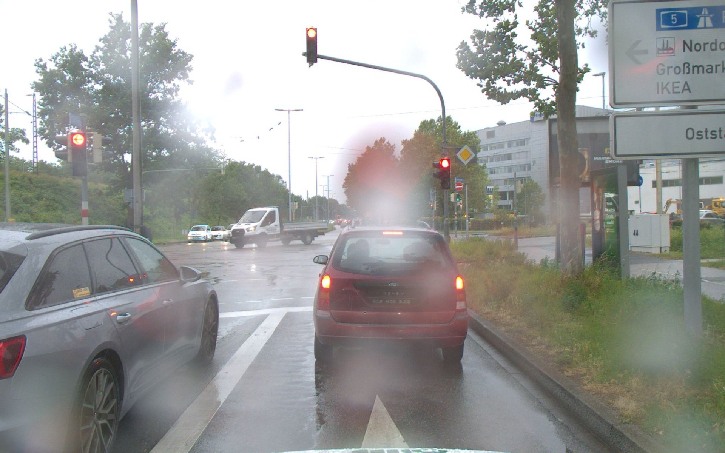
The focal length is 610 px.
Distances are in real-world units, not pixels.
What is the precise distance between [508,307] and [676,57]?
413 cm

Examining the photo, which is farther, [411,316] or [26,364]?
[411,316]

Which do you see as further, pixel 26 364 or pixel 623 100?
pixel 623 100

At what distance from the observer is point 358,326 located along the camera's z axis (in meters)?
6.01

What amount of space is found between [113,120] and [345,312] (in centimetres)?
5782

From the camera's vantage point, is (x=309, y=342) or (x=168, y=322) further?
(x=309, y=342)

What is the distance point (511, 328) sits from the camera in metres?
8.09

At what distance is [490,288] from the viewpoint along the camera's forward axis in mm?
10173

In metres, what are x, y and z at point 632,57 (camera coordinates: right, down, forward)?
(2.93, -1.75, 6.78)

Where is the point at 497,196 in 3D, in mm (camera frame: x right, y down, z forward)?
(1516, -292, 7185)

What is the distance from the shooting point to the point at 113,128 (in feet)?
188

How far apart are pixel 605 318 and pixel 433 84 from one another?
10.1m

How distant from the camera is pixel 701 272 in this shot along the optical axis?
1463 cm

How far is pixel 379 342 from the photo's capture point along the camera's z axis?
237 inches

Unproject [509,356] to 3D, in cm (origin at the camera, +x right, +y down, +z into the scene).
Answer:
(163, 148, 704)

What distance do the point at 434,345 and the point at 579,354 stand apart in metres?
1.97

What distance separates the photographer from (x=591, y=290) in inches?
340

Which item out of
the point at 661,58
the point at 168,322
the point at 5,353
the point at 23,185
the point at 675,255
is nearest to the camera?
the point at 5,353

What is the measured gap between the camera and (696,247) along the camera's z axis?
21561mm

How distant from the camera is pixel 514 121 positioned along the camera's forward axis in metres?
7.21

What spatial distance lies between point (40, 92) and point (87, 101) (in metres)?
4.19

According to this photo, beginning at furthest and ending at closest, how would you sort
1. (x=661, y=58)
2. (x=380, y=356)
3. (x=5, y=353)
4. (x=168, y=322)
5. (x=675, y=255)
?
(x=675, y=255) > (x=661, y=58) > (x=380, y=356) > (x=168, y=322) > (x=5, y=353)

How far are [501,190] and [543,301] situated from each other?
289cm
